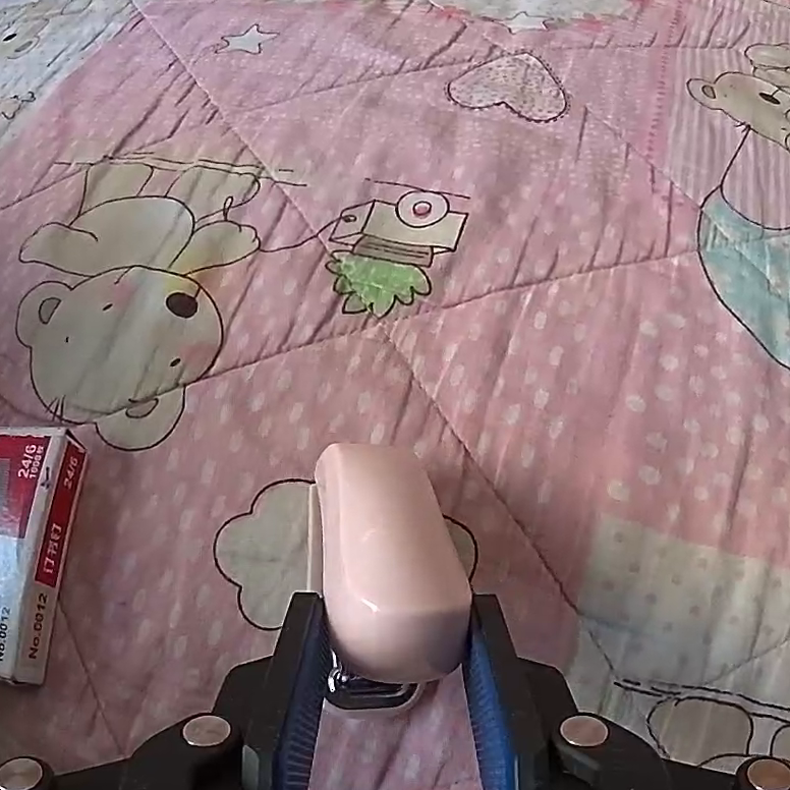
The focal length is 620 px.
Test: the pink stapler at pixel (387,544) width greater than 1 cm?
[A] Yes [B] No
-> [A] Yes
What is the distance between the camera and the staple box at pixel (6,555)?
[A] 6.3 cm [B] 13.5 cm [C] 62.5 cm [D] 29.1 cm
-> [B] 13.5 cm
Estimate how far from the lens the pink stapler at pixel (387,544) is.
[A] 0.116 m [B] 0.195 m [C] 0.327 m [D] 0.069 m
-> [A] 0.116 m
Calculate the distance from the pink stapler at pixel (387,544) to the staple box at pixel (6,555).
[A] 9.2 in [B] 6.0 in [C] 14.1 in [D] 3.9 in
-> [D] 3.9 in
